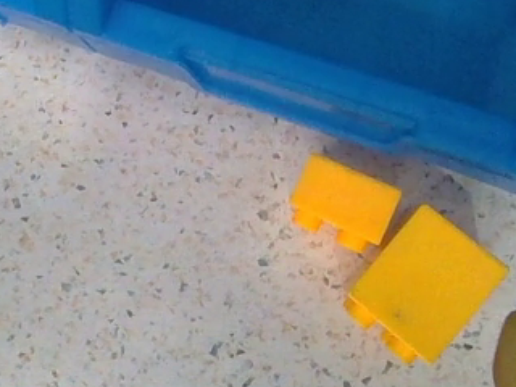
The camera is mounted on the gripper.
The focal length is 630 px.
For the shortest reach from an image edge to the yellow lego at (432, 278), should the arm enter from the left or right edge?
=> right
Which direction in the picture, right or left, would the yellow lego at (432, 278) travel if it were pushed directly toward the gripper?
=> left
